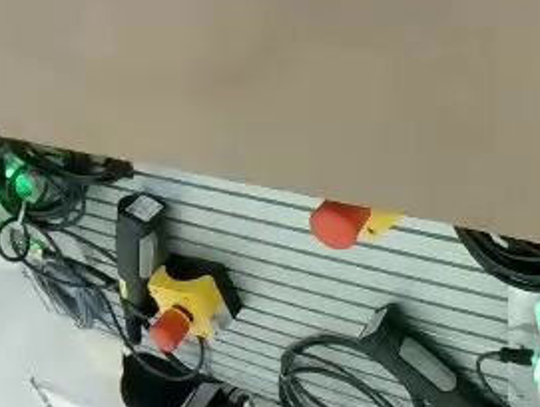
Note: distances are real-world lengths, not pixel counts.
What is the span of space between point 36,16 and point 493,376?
524 millimetres

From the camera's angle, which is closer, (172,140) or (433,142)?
(433,142)

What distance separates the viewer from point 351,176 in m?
0.43

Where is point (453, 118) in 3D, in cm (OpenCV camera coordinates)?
(9.4, -4.4, 35.9)

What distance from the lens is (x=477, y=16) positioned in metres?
0.32

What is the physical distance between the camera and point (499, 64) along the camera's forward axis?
0.33 m

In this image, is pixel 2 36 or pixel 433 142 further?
pixel 2 36

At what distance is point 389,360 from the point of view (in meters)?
0.68

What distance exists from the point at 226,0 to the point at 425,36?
0.12 meters

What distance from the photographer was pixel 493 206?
38.2 centimetres

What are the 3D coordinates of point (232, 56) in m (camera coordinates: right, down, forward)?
(-0.023, -0.086, 0.415)

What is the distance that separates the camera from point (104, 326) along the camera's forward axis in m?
1.06

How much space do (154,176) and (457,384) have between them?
382 mm

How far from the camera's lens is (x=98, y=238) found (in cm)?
87.0

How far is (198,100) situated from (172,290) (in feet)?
1.24

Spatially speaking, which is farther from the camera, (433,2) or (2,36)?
(2,36)

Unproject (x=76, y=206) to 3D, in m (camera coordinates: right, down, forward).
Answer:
(-0.232, 0.004, 0.839)

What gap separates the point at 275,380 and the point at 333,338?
0.18 meters

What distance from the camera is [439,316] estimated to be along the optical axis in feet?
2.15

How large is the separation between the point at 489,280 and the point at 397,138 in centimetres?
25.3

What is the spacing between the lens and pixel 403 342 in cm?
67.5

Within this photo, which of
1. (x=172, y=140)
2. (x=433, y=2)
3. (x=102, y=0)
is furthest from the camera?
(x=172, y=140)

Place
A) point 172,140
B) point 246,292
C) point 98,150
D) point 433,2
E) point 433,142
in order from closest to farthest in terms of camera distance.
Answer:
point 433,2 → point 433,142 → point 172,140 → point 98,150 → point 246,292
